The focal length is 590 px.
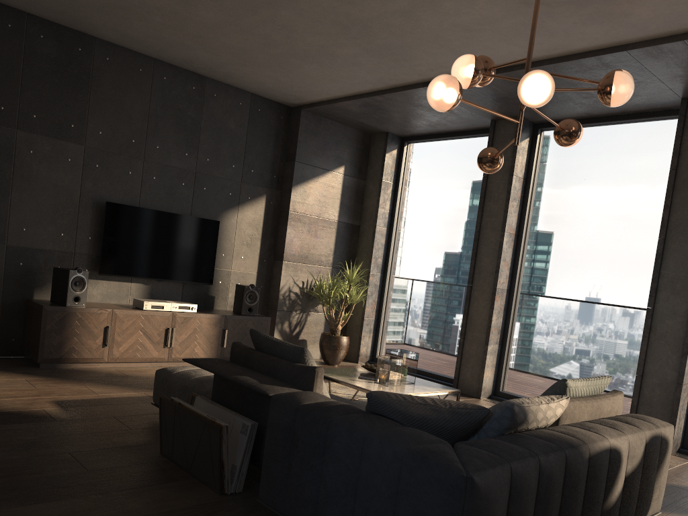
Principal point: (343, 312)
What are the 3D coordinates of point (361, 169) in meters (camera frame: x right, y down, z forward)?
(0.23, -1.88, 7.80)

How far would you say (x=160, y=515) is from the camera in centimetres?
263

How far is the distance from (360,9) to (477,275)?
3167mm

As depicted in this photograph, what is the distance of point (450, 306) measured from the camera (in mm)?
7101

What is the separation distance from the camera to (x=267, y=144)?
699cm

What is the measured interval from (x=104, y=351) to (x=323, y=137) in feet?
12.0

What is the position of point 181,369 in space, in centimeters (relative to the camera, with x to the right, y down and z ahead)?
(-114, 40, 414)

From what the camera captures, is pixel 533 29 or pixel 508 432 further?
pixel 533 29

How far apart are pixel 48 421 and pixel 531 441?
2.95 m

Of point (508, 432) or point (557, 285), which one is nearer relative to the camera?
point (508, 432)

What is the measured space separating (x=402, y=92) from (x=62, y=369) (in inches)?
163

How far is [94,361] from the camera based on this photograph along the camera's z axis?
5.45 meters

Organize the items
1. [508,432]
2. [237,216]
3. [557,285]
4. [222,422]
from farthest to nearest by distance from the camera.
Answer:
[237,216] > [557,285] > [222,422] > [508,432]

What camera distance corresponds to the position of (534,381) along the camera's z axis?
6258 mm

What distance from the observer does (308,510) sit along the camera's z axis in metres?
2.47

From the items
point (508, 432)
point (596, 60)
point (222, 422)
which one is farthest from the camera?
point (596, 60)

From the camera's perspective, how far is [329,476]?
7.79 feet

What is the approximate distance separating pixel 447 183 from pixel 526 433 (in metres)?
5.14

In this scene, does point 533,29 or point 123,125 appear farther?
point 123,125

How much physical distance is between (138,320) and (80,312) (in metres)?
0.55

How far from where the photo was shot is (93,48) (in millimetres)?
5570

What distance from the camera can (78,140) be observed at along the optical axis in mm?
5597

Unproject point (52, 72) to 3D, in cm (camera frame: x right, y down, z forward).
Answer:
(-263, -217, 537)
